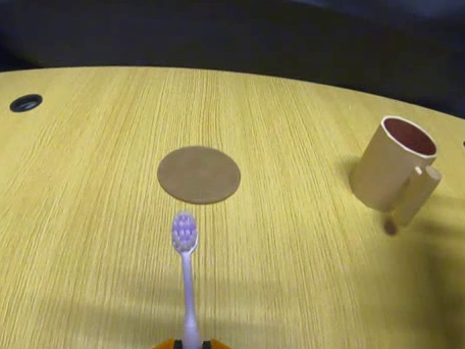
camera to the round brown coaster distance pls
Use a full sentence.
Answer: Seen from the camera, the round brown coaster lies at a depth of 33.2 cm.
Checking: how far is the cup seen at x=393, y=175 from my camera right now? Use a full sentence.
Answer: The depth of the cup seen at x=393, y=175 is 28.6 cm.
need width of the round brown coaster
Use a full sentence.
Answer: In reality, the round brown coaster is 8.6 cm wide.
